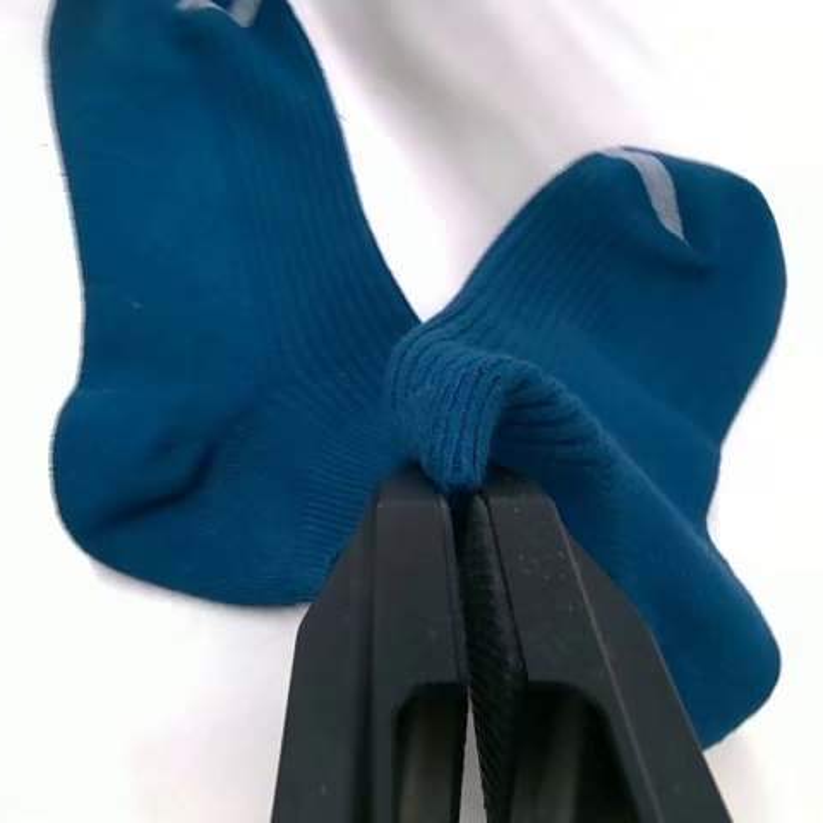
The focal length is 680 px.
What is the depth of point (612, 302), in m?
0.17
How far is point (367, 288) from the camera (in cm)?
17.1
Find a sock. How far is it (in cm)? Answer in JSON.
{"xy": [222, 446], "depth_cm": 14.7}
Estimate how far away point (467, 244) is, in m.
0.19
